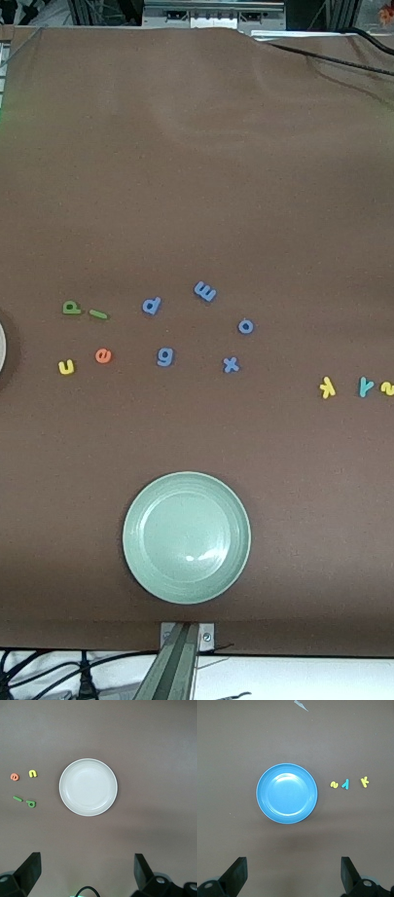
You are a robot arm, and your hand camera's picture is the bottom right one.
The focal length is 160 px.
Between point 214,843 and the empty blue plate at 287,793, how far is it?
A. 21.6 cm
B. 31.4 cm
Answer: B
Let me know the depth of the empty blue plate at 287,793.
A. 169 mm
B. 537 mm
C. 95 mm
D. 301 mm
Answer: B
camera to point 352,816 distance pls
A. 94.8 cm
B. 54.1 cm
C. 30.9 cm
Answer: B
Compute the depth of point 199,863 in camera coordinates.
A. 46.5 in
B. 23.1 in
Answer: B
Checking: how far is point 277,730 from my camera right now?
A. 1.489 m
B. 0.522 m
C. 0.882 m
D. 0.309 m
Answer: B
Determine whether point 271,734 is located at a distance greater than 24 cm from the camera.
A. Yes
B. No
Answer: A
